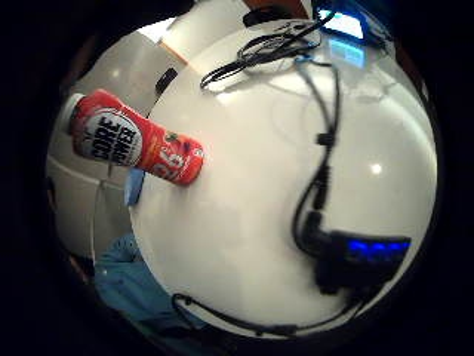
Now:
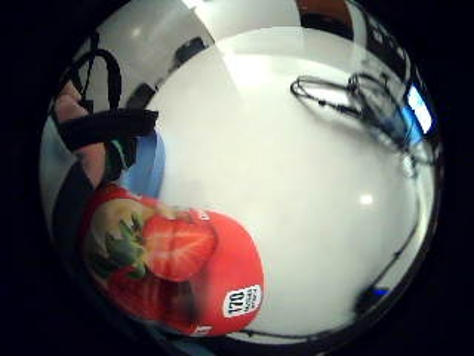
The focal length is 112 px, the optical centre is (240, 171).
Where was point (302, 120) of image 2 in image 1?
[198, 105]
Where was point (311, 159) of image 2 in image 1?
[195, 121]
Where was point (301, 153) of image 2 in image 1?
[191, 122]
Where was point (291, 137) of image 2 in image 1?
[189, 117]
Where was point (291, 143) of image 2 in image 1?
[189, 120]
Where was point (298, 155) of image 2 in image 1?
[190, 123]
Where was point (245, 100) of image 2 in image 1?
[178, 110]
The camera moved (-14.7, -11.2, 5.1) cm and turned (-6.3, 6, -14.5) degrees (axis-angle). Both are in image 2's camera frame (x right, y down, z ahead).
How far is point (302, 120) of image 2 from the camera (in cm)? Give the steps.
In image 1: (198, 105)
Lens distortion: too large to triangulate
Depth by eye ≈ 12.4 cm
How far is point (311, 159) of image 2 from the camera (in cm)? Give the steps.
In image 1: (195, 121)
Lens distortion: too large to triangulate
Depth by eye ≈ 10.9 cm
